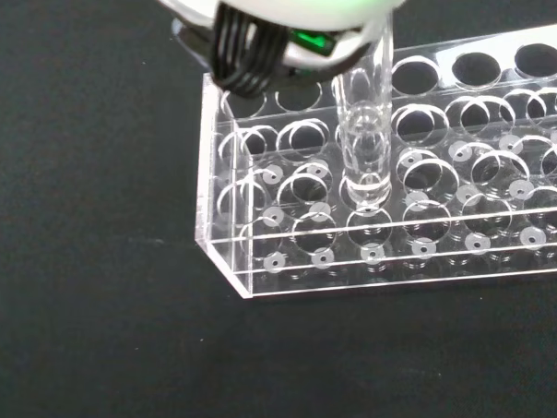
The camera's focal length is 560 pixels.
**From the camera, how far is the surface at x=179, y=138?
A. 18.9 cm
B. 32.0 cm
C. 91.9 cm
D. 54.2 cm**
B

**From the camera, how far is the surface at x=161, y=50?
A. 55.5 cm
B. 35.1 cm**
B

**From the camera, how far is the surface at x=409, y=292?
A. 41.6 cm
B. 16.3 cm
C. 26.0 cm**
C

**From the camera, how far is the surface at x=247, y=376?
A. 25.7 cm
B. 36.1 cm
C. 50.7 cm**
A

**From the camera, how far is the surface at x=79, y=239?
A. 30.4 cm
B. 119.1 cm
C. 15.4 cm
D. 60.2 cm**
A

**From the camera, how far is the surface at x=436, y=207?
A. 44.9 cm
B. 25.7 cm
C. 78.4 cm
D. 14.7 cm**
B

